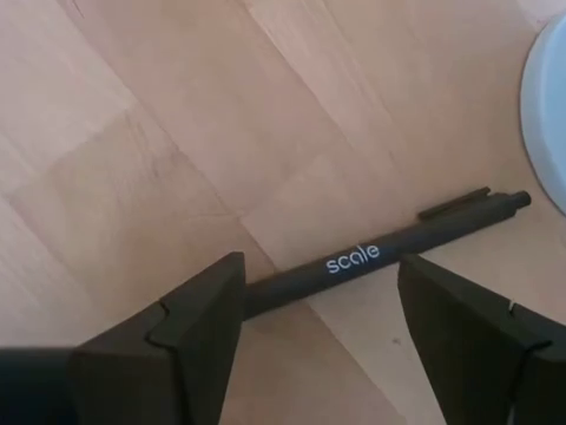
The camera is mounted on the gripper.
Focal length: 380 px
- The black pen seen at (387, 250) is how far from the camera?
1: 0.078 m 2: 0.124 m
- 2: 0.124 m
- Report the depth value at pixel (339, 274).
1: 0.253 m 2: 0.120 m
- 2: 0.120 m
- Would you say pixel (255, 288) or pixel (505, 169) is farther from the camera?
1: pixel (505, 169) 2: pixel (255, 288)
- 1: pixel (505, 169)
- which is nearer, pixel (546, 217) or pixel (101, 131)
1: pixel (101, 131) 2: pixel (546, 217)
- 1: pixel (101, 131)
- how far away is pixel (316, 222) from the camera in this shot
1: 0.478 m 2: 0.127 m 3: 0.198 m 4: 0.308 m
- 2: 0.127 m
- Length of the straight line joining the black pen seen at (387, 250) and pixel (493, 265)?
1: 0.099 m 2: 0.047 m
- 2: 0.047 m
